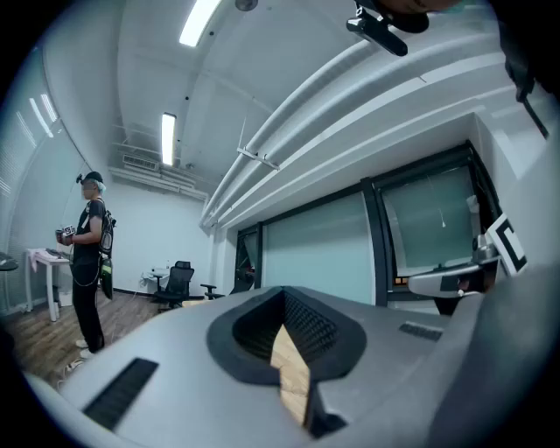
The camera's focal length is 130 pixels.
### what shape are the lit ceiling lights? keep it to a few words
long, narrow rectangles

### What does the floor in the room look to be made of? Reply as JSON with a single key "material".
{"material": "wood or wood-look planks"}

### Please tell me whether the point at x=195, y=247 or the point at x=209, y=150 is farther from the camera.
point at x=195, y=247

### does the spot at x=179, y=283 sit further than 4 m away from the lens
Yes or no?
no

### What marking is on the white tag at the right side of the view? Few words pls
black angular bracket-like marking

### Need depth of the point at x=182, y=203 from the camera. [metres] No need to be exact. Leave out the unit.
2.8

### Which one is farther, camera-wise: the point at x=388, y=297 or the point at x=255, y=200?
point at x=255, y=200

